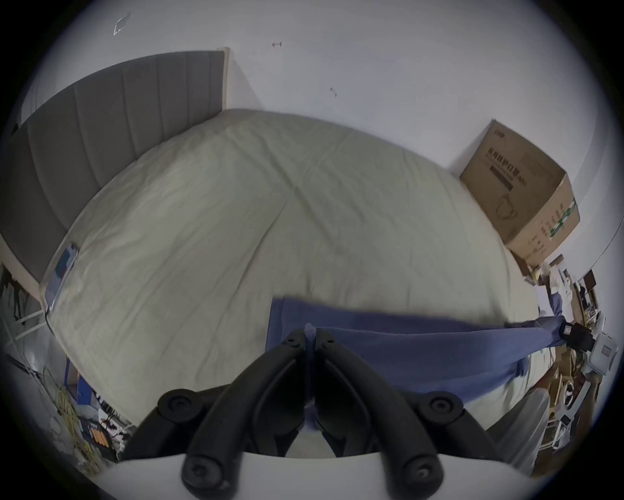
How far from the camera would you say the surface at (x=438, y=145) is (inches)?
31.6 in
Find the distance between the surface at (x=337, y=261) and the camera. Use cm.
27.7 cm
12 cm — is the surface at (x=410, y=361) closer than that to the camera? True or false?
False
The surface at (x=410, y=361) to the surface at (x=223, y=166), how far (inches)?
20.2 in
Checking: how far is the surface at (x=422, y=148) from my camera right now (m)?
0.845 m
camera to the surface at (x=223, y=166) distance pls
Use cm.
37.8 cm
